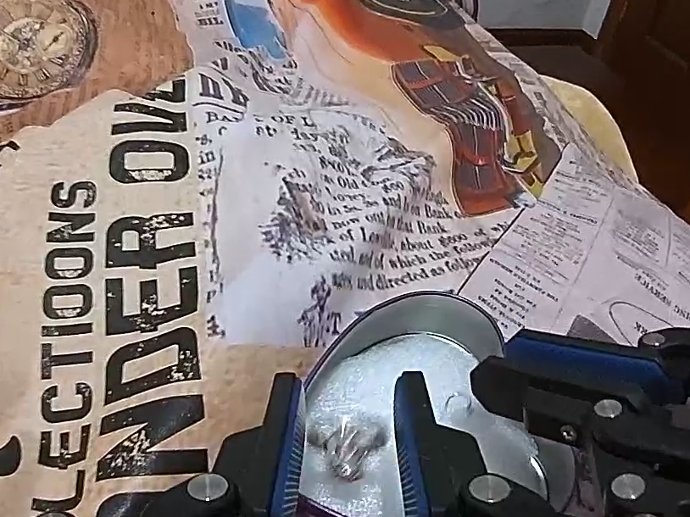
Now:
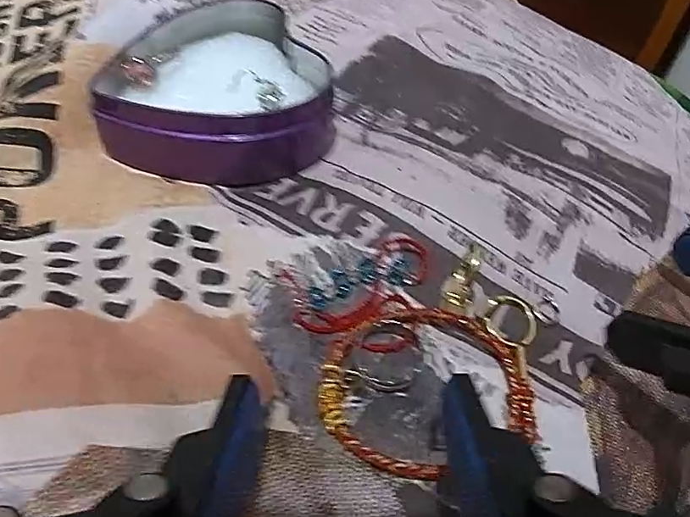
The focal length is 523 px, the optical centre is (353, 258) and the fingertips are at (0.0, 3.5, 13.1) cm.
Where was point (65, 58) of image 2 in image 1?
[204, 370]
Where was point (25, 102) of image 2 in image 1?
[157, 448]
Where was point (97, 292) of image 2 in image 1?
out of view
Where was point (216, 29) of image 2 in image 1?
[400, 328]
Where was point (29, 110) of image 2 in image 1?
[166, 462]
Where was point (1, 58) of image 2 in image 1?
[92, 317]
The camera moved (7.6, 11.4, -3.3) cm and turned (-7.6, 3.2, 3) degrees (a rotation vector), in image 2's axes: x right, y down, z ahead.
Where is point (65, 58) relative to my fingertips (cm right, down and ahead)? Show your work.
Same point in image 1: (204, 370)
Lens distortion: too large to triangulate
Depth ≈ 20.7 cm
Right of the camera ≈ -13.7 cm
Down from the camera ≈ -9.5 cm
From the fingertips = (right, down, depth) − fingertips = (-13.7, -9.5, 20.7) − (0.0, 3.5, 13.1) = (-13.7, -13.0, 7.6) cm
Between the fingers? no
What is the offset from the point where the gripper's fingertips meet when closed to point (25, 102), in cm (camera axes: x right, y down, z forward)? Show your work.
Same point in image 1: (157, 448)
Lens distortion: too large to triangulate
Depth ≈ 19.0 cm
Right of the camera ≈ -14.6 cm
Down from the camera ≈ -6.9 cm
From the fingertips = (right, down, depth) − fingertips = (-14.6, -6.9, 19.0) − (0.0, 3.5, 13.1) = (-14.6, -10.4, 5.9) cm
Between the fingers? no
